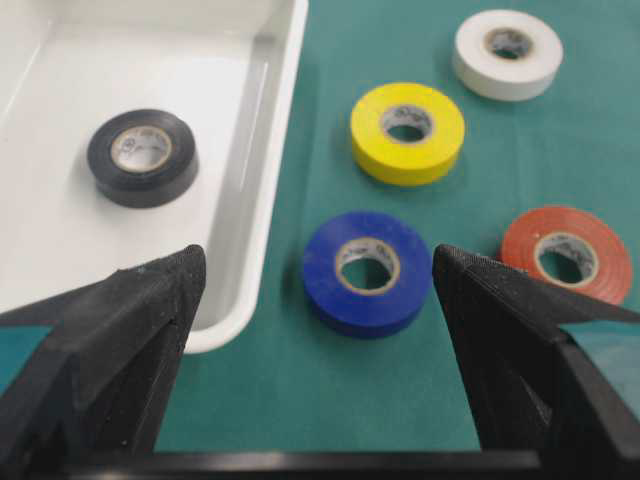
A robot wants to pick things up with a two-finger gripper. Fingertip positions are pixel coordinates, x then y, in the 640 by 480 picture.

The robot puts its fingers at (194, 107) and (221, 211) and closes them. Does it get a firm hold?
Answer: No

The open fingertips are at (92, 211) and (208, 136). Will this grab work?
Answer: Yes

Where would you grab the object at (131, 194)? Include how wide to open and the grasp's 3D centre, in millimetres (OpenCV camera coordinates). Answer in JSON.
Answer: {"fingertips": [[77, 184], [213, 145]], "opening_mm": 90, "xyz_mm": [-106, -46, 410]}

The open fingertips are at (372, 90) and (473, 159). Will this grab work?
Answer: Yes

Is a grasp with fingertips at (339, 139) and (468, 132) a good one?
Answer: Yes

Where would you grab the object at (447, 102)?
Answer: [[339, 124], [471, 151]]

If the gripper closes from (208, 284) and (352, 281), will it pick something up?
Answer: No

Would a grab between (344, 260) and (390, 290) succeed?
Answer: No

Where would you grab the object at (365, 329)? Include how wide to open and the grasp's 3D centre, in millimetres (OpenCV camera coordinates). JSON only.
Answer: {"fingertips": [[305, 239], [432, 313]], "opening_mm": 87, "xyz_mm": [33, 23, 373]}

